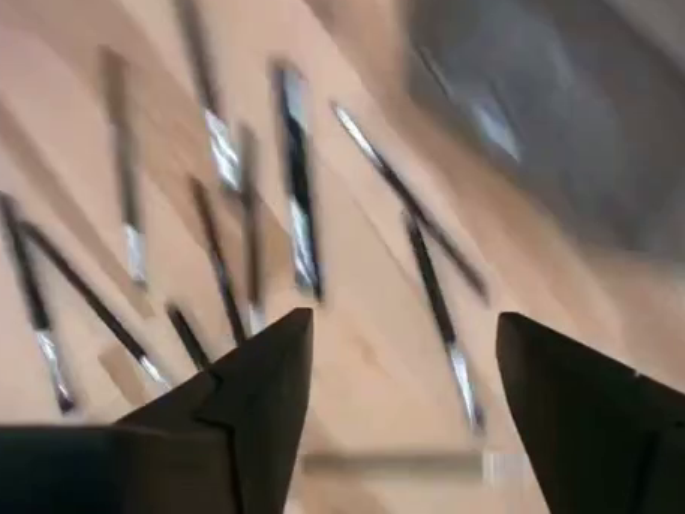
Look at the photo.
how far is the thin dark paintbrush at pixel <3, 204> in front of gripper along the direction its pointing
roughly 17.5 centimetres
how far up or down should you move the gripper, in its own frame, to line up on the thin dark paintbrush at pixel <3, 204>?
2.0 centimetres down
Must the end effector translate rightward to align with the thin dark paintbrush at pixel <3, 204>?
no
